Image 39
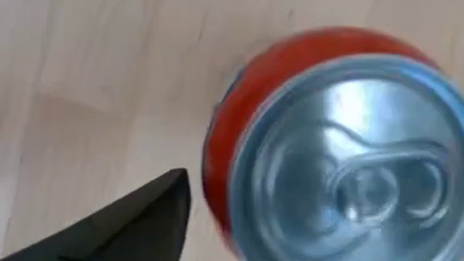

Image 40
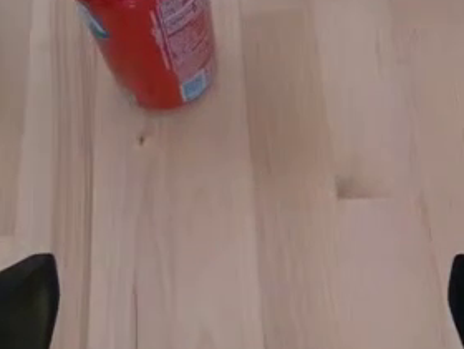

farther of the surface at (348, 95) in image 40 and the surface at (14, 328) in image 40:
the surface at (348, 95) in image 40
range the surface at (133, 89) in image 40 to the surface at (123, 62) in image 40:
3 cm
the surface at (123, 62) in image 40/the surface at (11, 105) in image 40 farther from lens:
the surface at (11, 105) in image 40
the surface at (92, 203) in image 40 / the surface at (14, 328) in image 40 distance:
24 cm
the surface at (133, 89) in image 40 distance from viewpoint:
31 cm
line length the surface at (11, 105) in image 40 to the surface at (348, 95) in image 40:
21 cm
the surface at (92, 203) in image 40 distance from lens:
31 cm
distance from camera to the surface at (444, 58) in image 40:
33 cm
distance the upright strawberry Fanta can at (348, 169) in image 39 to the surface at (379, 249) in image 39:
2 cm
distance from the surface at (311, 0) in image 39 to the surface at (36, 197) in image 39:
16 cm
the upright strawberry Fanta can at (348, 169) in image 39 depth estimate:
7 cm
